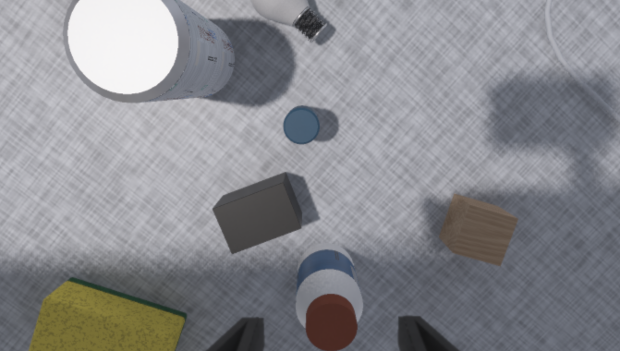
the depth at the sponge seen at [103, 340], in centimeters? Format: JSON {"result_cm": 32.9}
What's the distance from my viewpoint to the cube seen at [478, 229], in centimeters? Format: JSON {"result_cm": 31.9}
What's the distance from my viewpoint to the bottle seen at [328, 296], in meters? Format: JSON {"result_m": 0.279}
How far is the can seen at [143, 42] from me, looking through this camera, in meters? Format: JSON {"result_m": 0.201}
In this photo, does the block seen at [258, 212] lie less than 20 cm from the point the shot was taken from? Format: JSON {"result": false}
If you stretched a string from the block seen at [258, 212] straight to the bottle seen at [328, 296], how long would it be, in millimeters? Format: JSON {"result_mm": 72}
